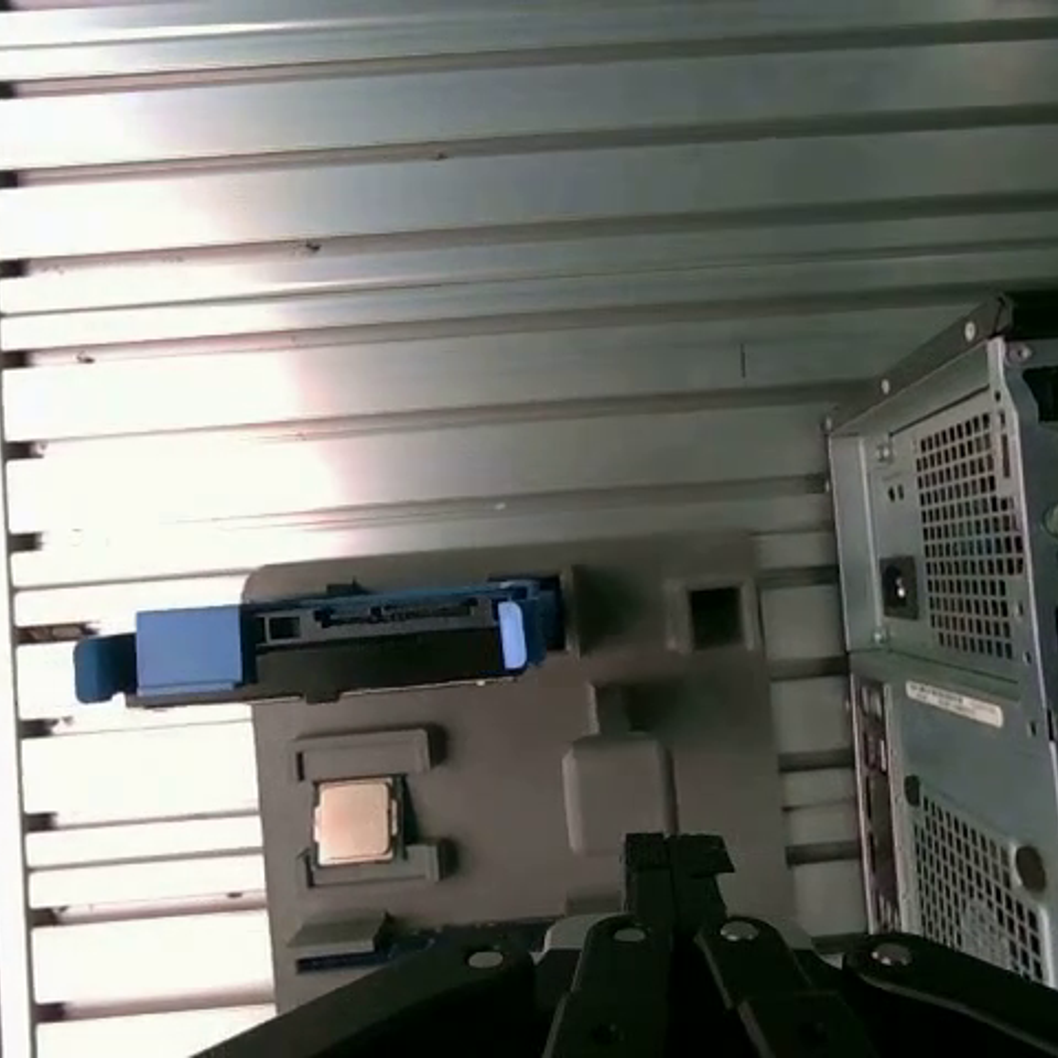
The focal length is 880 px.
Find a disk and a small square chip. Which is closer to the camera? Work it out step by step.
Disk: at (342, 640), depth ≈ 22.1 cm
Small square chip: at (358, 821), depth ≈ 35.5 cm
Depths: 22.1 < 35.5
Answer: disk
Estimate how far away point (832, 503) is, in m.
0.381
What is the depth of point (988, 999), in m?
0.095
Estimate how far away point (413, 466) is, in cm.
37.9
